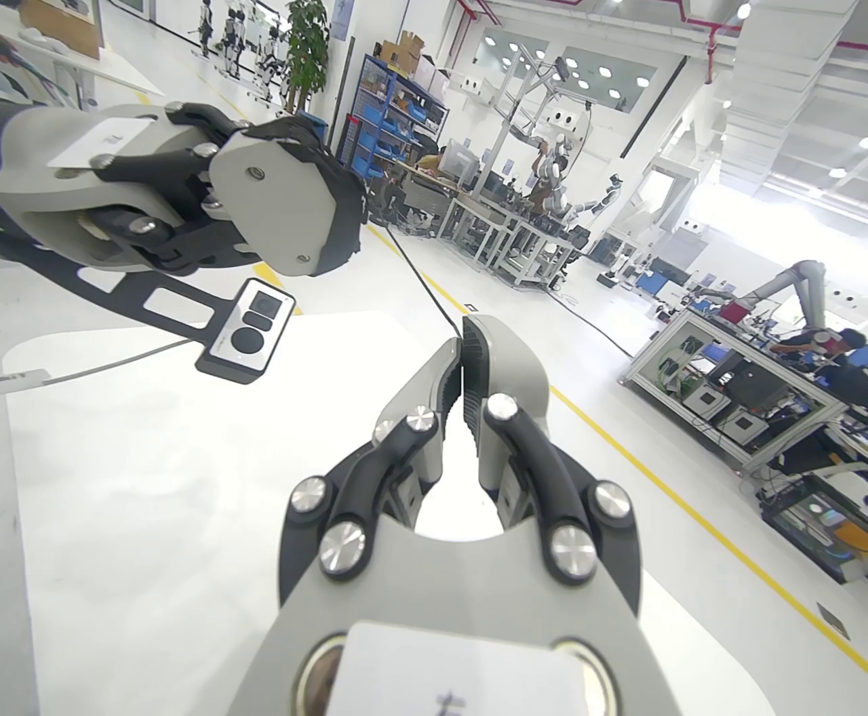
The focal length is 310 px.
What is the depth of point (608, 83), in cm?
549.5
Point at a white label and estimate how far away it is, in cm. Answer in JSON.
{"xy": [393, 670], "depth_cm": 4.4}
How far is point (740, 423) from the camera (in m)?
2.615
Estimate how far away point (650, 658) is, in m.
0.046
